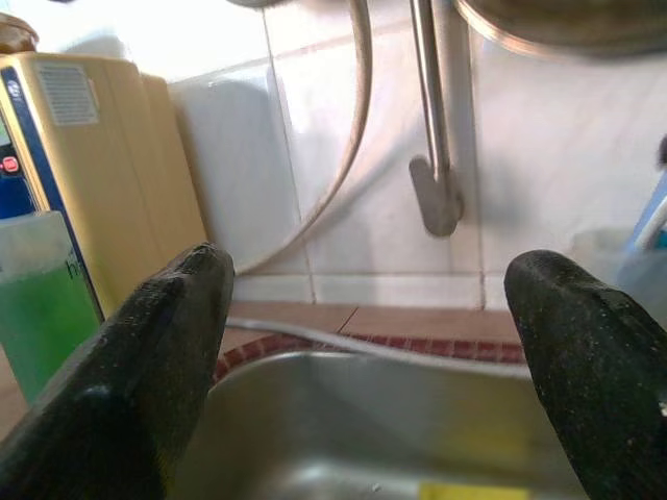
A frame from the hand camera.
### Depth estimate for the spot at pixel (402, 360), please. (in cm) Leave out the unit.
36.2

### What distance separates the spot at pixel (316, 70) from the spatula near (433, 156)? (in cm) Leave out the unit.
14.7

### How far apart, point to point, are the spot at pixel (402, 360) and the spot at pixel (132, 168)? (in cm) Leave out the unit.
30.1

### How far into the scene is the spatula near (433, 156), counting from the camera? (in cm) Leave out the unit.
35.9

